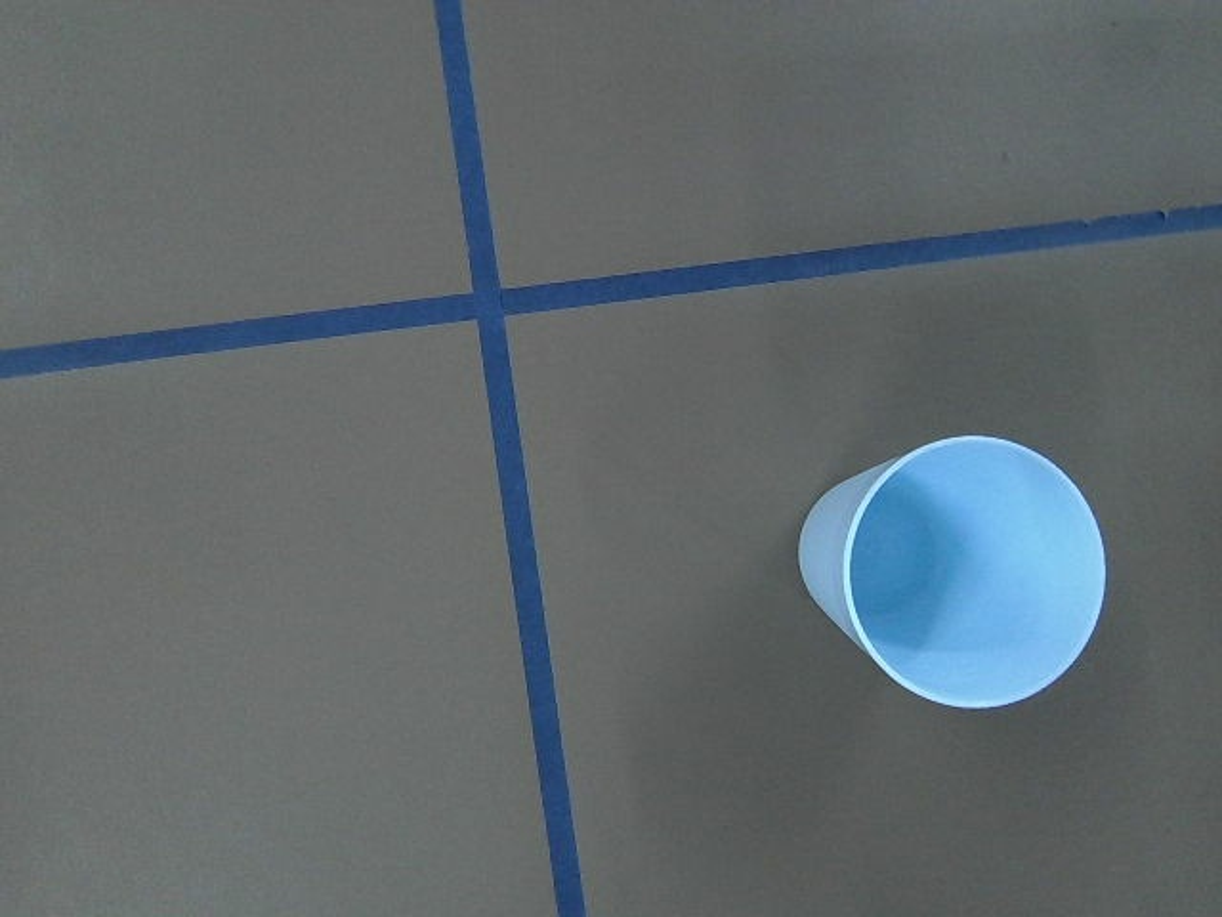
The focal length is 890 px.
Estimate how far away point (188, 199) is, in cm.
32.1
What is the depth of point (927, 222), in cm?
34.0
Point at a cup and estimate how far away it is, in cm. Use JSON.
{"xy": [951, 558], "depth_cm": 31.8}
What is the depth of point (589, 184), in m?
0.331
